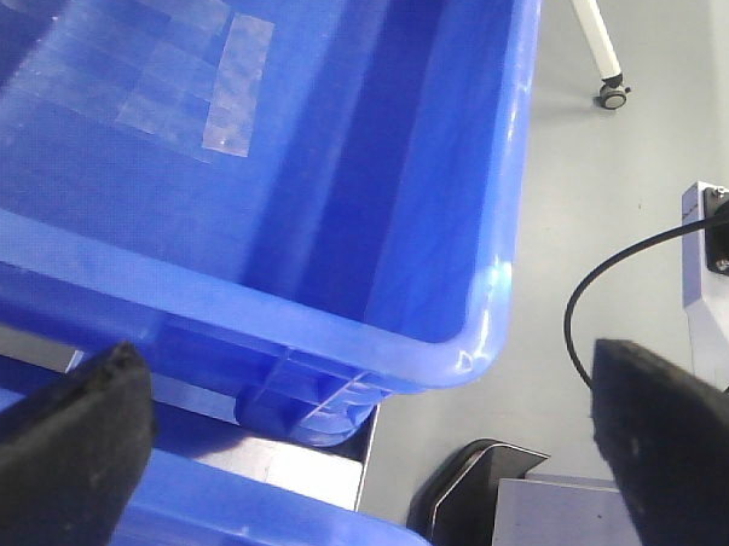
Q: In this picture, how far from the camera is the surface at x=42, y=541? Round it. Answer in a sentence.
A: The camera is 0.07 meters from the surface at x=42, y=541.
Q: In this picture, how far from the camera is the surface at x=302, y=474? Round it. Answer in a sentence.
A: The camera is 0.31 meters from the surface at x=302, y=474.
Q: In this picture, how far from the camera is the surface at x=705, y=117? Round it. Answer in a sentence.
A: The camera is 1.67 meters from the surface at x=705, y=117.
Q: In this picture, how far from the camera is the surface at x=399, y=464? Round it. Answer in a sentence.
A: The camera is 1.12 meters from the surface at x=399, y=464.
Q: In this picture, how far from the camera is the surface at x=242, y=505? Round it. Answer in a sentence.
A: The camera is 0.16 meters from the surface at x=242, y=505.
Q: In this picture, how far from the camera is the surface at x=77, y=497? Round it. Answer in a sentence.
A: The camera is 0.08 meters from the surface at x=77, y=497.
